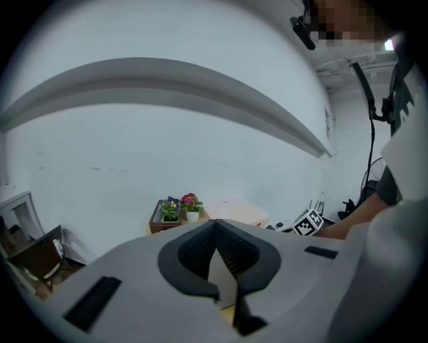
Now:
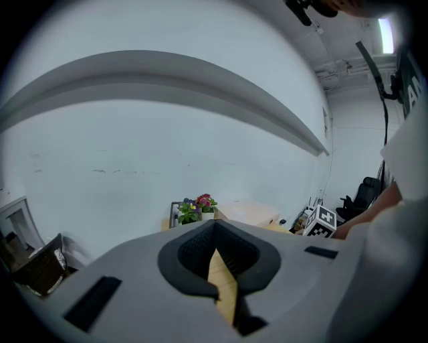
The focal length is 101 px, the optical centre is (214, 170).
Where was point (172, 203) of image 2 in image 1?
[159, 201]
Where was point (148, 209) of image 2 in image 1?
[138, 205]
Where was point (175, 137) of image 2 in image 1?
[163, 138]
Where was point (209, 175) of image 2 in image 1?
[197, 175]
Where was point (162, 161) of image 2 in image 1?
[151, 160]
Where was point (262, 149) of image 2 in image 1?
[255, 149]
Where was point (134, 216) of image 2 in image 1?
[126, 211]
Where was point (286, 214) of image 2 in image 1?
[284, 217]
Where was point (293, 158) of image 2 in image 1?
[292, 159]
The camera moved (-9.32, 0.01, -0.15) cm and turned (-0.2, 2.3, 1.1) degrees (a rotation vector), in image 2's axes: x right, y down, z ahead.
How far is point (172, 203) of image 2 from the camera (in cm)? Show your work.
In image 1: (159, 201)
Lens distortion: too large to triangulate
Depth by eye ≈ 47.7 cm
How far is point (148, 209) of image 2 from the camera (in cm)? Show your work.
In image 1: (138, 205)
Lens distortion: too large to triangulate
Depth by eye ≈ 44.7 cm
